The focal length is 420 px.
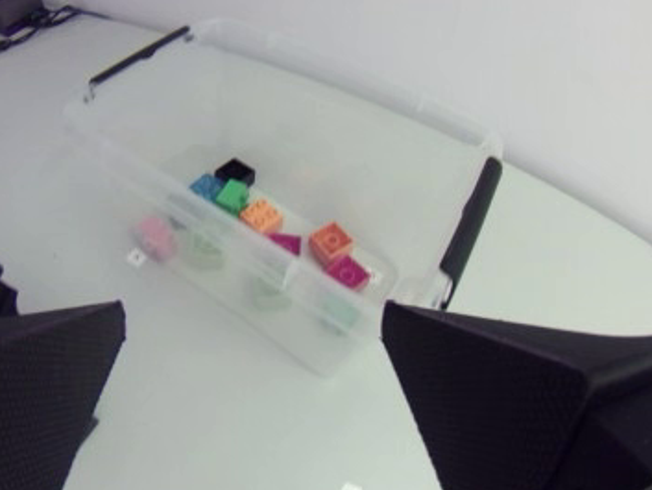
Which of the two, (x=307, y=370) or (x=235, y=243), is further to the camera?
(x=307, y=370)

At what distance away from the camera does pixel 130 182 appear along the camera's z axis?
232mm

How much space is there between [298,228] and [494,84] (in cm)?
31.8

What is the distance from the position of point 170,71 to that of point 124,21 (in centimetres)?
52.4

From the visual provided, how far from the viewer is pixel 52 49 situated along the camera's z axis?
602 millimetres

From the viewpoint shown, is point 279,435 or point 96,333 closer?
point 96,333

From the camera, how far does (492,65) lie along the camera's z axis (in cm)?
47.2

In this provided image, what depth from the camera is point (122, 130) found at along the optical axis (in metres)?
0.310

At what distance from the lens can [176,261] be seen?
36.8 cm

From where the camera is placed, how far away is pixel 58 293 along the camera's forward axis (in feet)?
1.146

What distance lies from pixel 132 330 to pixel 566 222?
527 millimetres

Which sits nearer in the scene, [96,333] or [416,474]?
[96,333]

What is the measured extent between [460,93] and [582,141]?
0.185 m

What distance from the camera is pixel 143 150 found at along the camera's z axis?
344mm

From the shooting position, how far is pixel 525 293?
42.6 centimetres

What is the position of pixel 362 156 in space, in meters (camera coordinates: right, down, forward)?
(0.033, -0.076, 0.359)

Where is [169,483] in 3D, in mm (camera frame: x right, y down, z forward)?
(-114, 192, 276)
